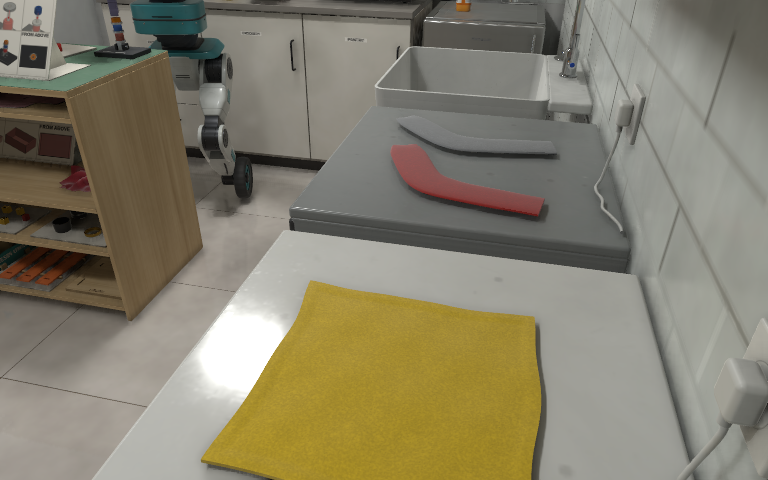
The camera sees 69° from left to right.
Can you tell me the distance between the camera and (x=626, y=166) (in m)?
1.00

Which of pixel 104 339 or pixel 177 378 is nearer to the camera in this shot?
pixel 177 378

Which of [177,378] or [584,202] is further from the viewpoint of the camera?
[584,202]

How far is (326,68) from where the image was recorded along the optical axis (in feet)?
9.21

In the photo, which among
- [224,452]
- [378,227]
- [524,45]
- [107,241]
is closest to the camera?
[224,452]

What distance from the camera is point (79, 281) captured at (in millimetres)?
2122

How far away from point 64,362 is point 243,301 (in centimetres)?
143.3

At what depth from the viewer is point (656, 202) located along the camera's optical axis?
2.580ft

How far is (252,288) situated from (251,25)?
2346 mm

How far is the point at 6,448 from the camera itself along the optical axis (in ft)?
5.13

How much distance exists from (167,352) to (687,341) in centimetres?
169.4

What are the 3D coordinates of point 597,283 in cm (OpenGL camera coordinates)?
(30.3, -6.2, -80.1)

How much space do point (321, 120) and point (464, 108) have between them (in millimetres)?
1520

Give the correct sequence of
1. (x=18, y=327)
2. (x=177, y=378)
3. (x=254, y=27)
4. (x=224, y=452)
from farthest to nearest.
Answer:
(x=254, y=27), (x=18, y=327), (x=177, y=378), (x=224, y=452)

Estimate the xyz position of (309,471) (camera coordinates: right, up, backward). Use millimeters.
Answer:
(-69, -214, -522)

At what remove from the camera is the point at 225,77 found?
2535mm

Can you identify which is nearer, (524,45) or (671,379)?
(671,379)

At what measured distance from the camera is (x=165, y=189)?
7.019ft

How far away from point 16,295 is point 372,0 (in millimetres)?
2027

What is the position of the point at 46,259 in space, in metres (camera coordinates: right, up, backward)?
(-1.333, -0.077, -2.227)

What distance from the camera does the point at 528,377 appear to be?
24.66 inches

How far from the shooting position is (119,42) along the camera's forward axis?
76.19 inches

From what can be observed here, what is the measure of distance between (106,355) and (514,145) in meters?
1.50
